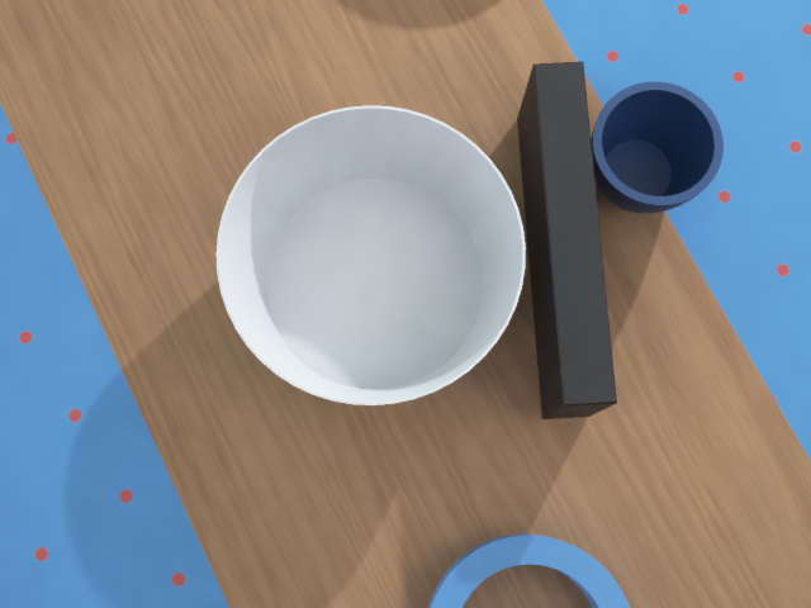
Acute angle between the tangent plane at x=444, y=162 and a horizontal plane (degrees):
78
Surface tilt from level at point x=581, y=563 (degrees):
0
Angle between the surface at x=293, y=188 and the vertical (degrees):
13
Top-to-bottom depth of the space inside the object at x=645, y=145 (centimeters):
4.6
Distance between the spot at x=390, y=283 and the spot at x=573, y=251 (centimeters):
11.3
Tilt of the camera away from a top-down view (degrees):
12
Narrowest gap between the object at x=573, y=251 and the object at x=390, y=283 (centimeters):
1.1
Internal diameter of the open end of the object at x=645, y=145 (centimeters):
5.8
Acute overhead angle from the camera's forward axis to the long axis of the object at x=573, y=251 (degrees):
4
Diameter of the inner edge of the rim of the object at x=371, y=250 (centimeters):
14.7
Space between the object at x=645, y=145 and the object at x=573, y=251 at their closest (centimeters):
0.5
